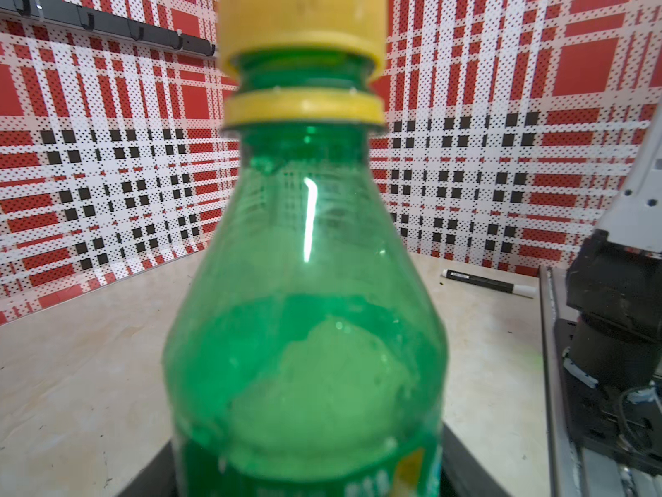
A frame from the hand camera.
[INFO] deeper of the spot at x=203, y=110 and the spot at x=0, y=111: spot at x=203, y=110
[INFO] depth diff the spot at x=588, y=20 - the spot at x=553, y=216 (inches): -4
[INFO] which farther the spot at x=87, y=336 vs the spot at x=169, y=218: spot at x=169, y=218
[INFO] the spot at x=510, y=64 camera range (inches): 21
